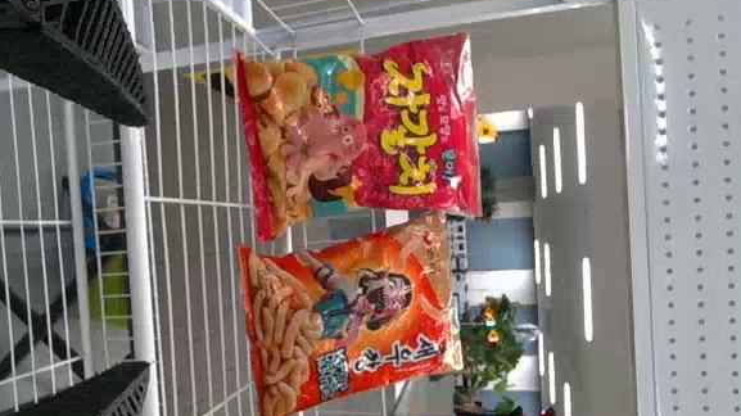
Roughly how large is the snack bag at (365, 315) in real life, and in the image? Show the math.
True size ≈ 19.6 cm
Endpoints: (249, 335), (451, 301)
Size in the image = √((451 - 249)² + (335 - 301)²) = 205 px
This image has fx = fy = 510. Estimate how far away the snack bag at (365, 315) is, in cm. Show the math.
Distance from the camera = focal length · true size / size in the image = 510 · 19.6 / 205 = 48.8 cm
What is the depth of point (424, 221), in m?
0.484
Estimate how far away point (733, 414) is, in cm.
45.1
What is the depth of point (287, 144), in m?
0.450
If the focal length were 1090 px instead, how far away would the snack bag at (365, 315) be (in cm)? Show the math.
Distance from the camera = focal length · true size / size in the image = 1090 · 19.6 / 205 = 104.2 cm
